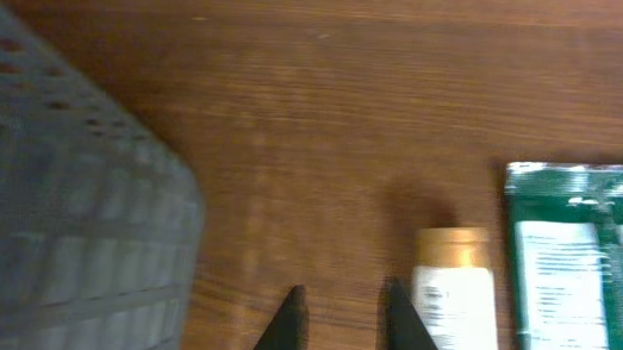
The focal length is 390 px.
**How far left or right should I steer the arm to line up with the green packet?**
right by 7.9 inches

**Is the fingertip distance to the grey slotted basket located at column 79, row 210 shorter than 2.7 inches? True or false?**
false

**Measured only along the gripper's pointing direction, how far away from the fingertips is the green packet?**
6.4 inches

